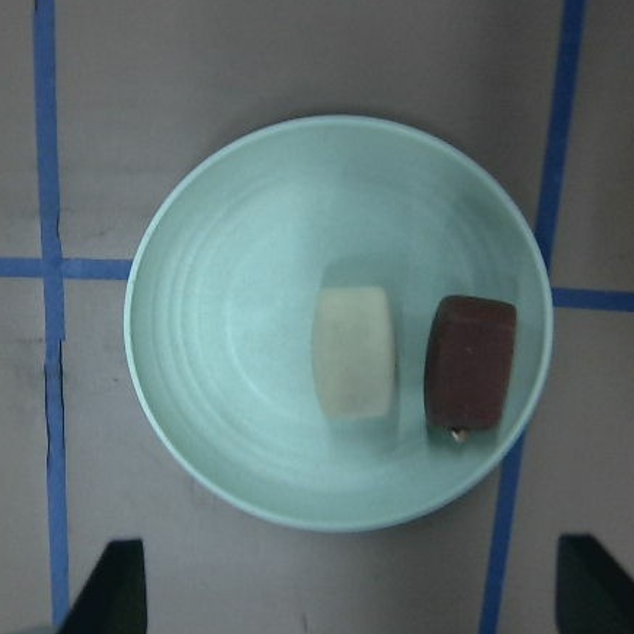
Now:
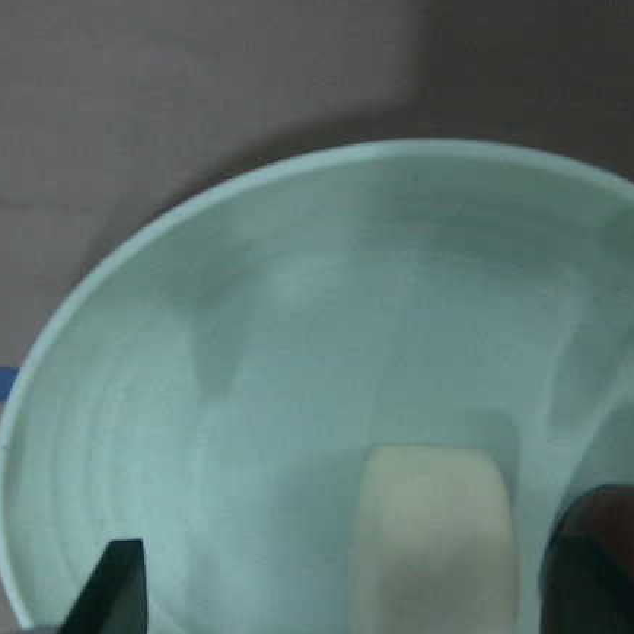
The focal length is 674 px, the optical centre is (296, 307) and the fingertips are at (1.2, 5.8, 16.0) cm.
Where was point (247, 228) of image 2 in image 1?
[247, 170]
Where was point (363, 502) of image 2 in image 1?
[316, 317]
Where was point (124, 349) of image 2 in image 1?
[188, 241]
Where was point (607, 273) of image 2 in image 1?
[430, 187]
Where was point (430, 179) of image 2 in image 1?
[333, 139]
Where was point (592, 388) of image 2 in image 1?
[434, 250]
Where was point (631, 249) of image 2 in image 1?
[439, 173]
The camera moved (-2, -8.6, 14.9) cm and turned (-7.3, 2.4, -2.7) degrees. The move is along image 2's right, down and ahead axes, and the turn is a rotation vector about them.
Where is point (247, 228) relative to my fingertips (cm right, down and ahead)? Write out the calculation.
In image 1: (247, 170)
Lens distortion: small
With the camera's turn undone = (247, 170) rotated by (7.3, -2.4, 2.7) degrees = (225, 74)
Disparity in y = 74 - 228 = -154 px
Pixels from centre = 74 - 307 = -233 px
Depth = (focal length * move down - pixels from centre * move ahead) / disparity = (674 * (-8.6) - (-233) * 14.9) / (-154) = (-5796.4 - (-3471.7)) / (-154) = -2324.7 / (-154) = 15.1 cm
Right of the camera = (x - centre x) * depth / focal length = (247 - 296) * 15.1 / 674 = -1.1 cm
Down from the camera = (y - centre y) * depth / focal length = (228 - 307) * 15.1 / 674 = -1.8 cm
From the fingertips = (right, down, depth) - fingertips = (-1.1, -1.8, 15.1) - (1.2, 5.8, 16.0) = (-2.3, -7.6, -0.9) cm
Between the fingers? no
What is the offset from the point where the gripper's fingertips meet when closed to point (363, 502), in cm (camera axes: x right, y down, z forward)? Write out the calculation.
In image 1: (316, 317)
Lens distortion: small
With the camera's turn undone = (316, 317) rotated by (7.3, -2.4, 2.7) degrees = (289, 231)
Disparity in y = 231 - 502 = -271 px
Pixels from centre = 231 - 307 = -76 px
Depth = (focal length * move down - pixels from centre * move ahead) / disparity = (674 * (-8.6) - (-76) * 14.9) / (-271) = (-5796.4 - (-1132.4)) / (-271) = -4664 / (-271) = 17.2 cm
Right of the camera = (x - centre x) * depth / focal length = (363 - 296) * 17.2 / 674 = 1.7 cm
Down from the camera = (y - centre y) * depth / focal length = (502 - 307) * 17.2 / 674 = 5.0 cm
From the fingertips = (right, down, depth) - fingertips = (1.7, 5.0, 17.2) - (1.2, 5.8, 16.0) = (0.5, -0.8, 1.2) cm
Between the fingers? maybe
